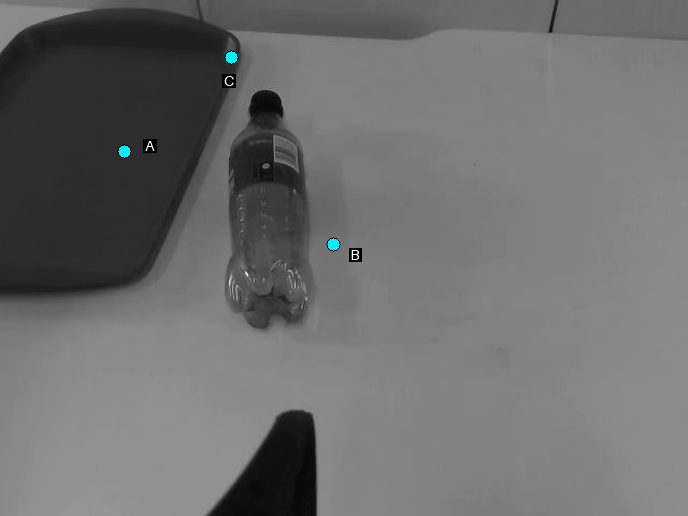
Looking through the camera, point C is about 690 millimetres away.
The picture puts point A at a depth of 611 millimetres.
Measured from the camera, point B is 527 millimetres away.
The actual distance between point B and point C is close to 283 millimetres.
